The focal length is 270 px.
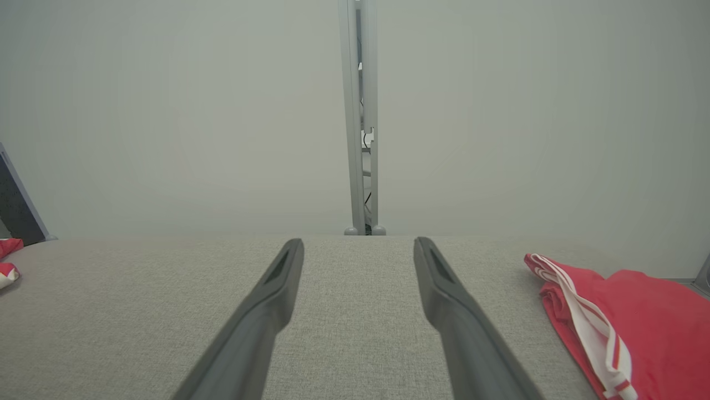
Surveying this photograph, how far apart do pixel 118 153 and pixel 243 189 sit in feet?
1.142

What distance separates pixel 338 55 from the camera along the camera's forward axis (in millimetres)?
613

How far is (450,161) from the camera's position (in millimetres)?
681

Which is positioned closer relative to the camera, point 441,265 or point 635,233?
point 441,265

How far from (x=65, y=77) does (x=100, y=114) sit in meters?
0.120

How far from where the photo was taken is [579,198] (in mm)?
681

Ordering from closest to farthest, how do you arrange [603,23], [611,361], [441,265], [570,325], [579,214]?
[441,265] < [611,361] < [570,325] < [603,23] < [579,214]

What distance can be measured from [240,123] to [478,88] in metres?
0.569

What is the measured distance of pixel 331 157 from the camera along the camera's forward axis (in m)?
0.696

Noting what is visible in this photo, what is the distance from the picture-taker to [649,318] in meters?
0.223

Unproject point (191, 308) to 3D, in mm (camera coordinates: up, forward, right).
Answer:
(-114, 284, -169)

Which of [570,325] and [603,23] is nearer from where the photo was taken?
[570,325]

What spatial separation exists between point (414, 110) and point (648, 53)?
515 millimetres

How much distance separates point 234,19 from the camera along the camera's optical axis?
1.960ft

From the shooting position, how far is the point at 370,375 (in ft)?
0.680

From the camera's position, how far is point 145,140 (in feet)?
2.310

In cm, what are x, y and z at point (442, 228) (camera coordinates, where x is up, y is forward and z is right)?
(-8.1, 74.9, 24.5)

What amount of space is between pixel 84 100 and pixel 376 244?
831 millimetres

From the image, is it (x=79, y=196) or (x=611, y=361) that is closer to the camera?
(x=611, y=361)

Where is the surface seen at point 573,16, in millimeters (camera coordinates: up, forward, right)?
(380, 545, 459)

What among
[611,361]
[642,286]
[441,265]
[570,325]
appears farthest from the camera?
[642,286]

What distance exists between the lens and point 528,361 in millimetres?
215

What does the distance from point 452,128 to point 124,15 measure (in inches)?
31.61
